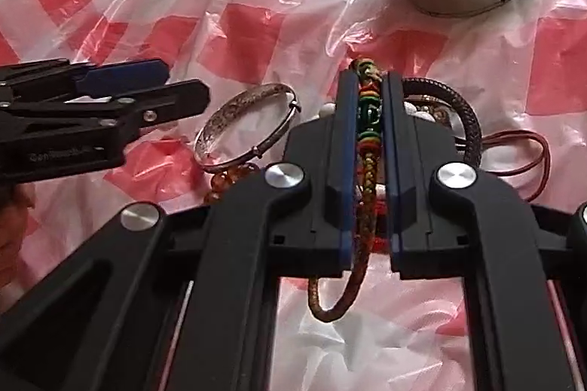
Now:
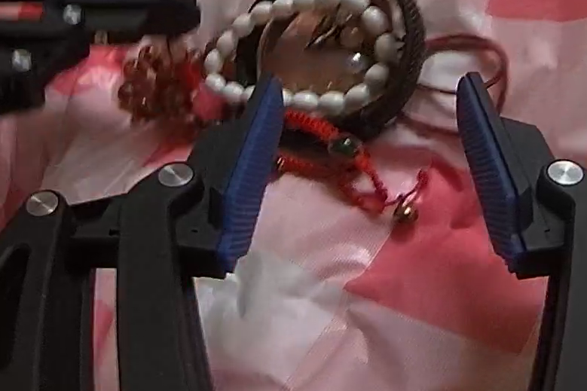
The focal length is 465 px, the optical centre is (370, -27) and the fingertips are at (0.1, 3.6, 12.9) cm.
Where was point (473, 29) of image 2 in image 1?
[517, 125]
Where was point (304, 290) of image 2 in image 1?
[400, 341]
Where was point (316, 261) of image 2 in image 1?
[407, 317]
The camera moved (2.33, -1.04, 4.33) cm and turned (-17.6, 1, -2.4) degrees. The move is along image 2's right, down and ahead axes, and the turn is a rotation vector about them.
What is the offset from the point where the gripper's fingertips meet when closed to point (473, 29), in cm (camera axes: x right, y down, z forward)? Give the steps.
Match in image 1: (517, 125)
Lens distortion: too large to triangulate
Depth: about 16.2 cm
Right of the camera = (x - centre x) * depth / focal length = (473 - 370) * 16.2 / 465 = 3.6 cm
Down from the camera = (y - centre y) * depth / focal length = (29 - (-27)) * 16.2 / 465 = 2.0 cm
Offset = (right, down, depth) - fingertips = (3.6, 2.0, 16.2) - (0.1, 3.6, 12.9) = (3.5, -1.6, 3.3) cm
Would the fingertips close on that exact spot? no
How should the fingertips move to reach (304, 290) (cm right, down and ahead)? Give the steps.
Match in image 1: (400, 341)
Lens distortion: too large to triangulate
Depth: about 11.5 cm
Right of the camera: about -2.0 cm
Down from the camera: about 9.5 cm
Offset = (right, down, depth) - fingertips = (-2.0, 9.5, 11.5) - (0.1, 3.6, 12.9) = (-2.1, 5.9, -1.4) cm
Would the fingertips close on that exact spot? no
